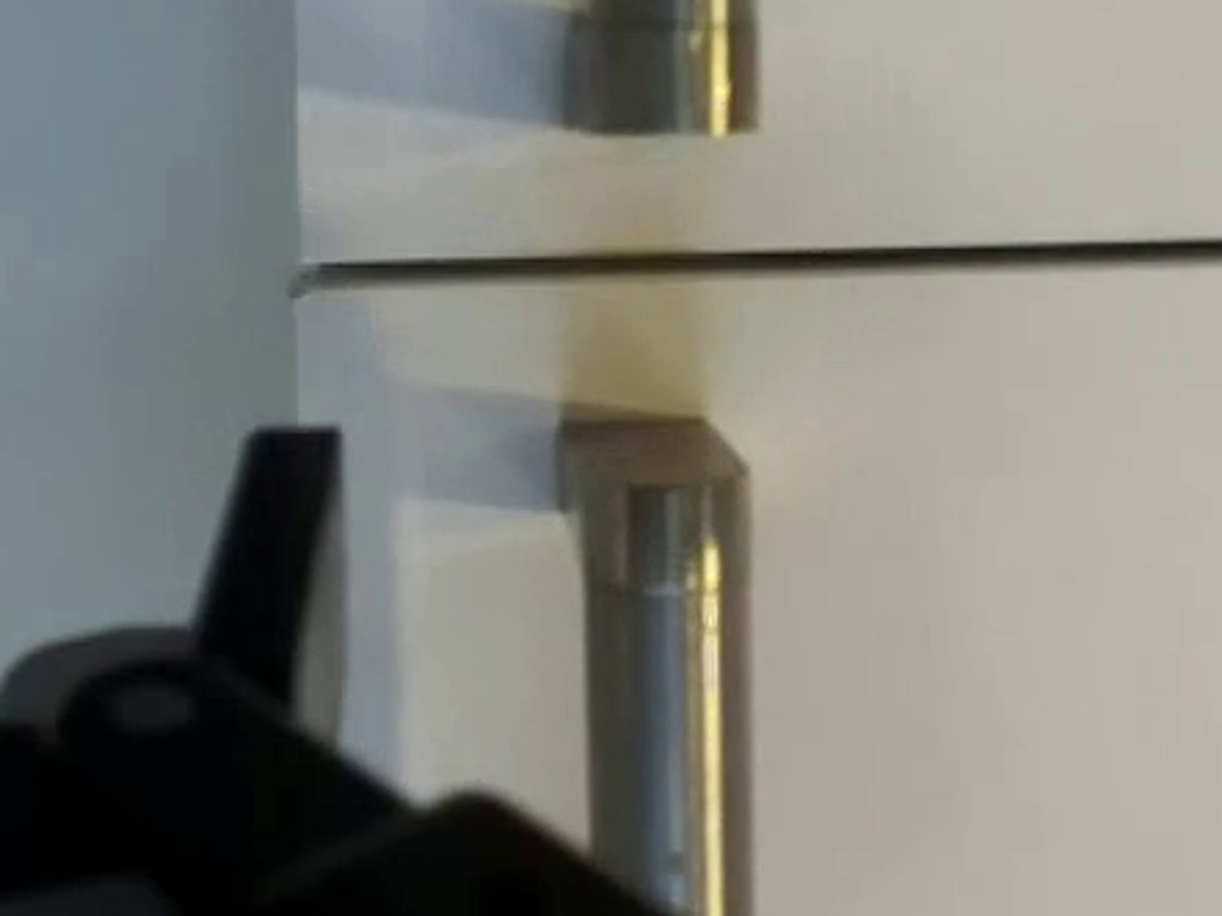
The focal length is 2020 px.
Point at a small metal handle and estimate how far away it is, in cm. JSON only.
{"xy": [652, 473], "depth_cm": 19.6}
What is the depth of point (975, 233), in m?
0.225
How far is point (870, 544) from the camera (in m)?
0.229
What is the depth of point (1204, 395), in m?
0.229
